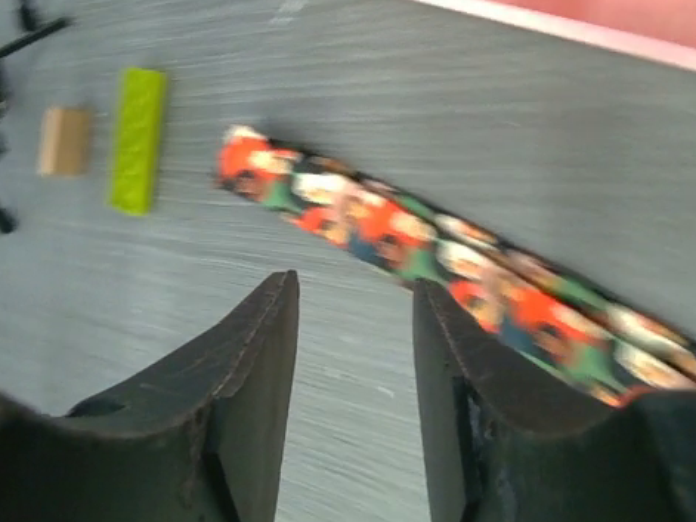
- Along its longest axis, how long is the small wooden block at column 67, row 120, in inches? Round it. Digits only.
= 2
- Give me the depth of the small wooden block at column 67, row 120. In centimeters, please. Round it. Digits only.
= 46
